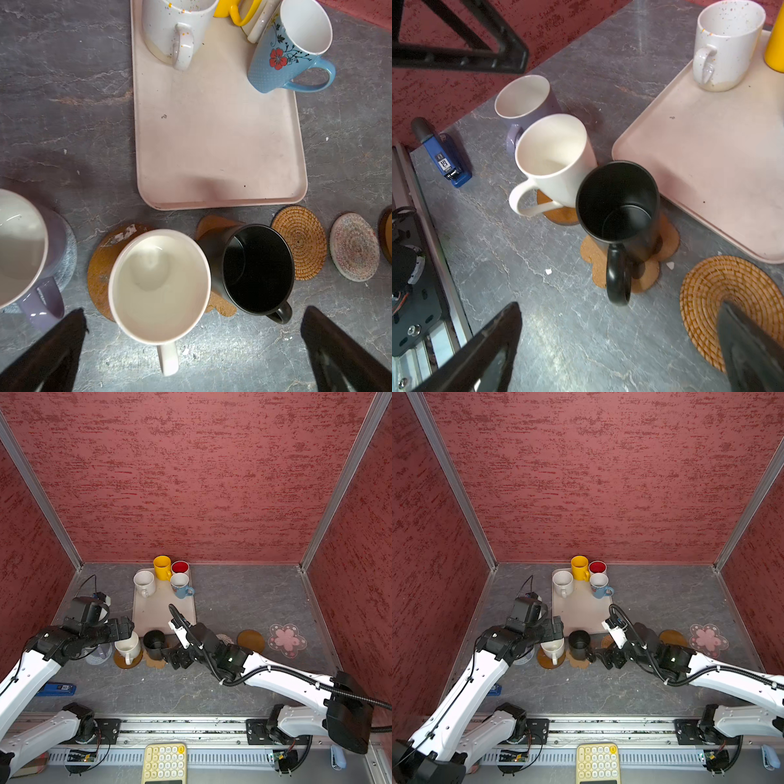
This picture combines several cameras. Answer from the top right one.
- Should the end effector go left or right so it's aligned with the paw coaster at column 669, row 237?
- Looks like right.
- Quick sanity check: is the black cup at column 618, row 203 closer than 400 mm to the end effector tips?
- yes
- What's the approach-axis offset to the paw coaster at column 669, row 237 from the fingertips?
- About 161 mm along the axis.
